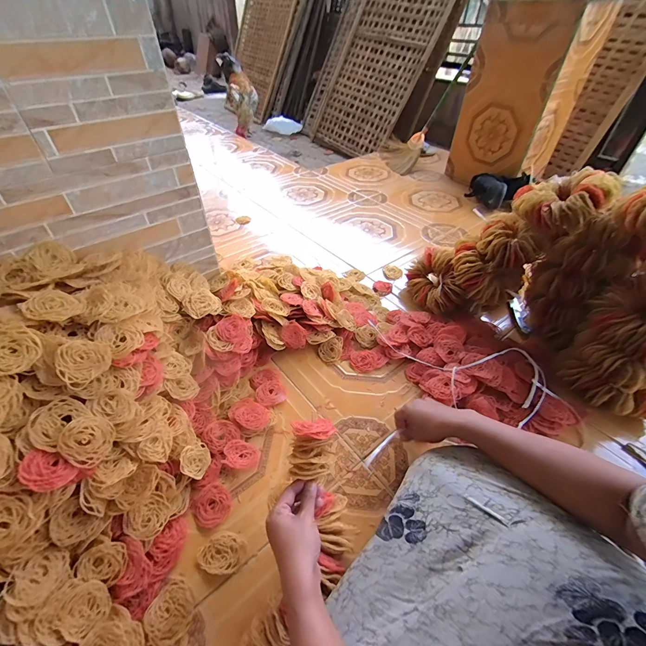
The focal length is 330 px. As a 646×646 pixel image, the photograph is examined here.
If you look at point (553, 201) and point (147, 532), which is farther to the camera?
point (553, 201)

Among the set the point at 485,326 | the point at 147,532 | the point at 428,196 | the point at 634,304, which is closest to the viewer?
the point at 147,532

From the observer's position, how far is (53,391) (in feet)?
1.42

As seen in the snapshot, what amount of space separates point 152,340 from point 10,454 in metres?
0.21

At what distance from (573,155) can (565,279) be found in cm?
126.7

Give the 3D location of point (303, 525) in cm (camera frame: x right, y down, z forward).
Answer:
(-2.4, 24.8, 40.0)

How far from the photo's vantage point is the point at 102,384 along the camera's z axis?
456 mm

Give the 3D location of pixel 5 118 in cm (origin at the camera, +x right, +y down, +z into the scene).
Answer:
(-42.4, -27.4, 43.6)

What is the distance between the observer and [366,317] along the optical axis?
2.719 ft

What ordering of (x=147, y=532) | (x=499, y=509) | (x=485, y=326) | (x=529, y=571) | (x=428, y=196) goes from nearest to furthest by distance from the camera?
(x=529, y=571), (x=499, y=509), (x=147, y=532), (x=485, y=326), (x=428, y=196)

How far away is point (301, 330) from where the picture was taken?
750mm

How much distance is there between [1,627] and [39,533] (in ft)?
0.31

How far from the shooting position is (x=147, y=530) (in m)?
0.49

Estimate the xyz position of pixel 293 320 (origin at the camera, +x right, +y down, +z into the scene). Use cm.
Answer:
(-6.9, -0.6, 75.1)

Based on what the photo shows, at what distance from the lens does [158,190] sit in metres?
0.60

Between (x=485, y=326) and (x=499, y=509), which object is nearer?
(x=499, y=509)

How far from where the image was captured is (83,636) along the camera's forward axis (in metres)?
0.41

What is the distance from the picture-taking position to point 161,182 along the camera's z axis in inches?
23.97

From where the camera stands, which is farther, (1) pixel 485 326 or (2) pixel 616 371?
(1) pixel 485 326

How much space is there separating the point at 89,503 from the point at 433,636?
0.44 meters

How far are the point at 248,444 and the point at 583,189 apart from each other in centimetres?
80.0

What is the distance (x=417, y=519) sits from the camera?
1.438ft

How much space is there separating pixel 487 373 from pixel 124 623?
69.6 centimetres
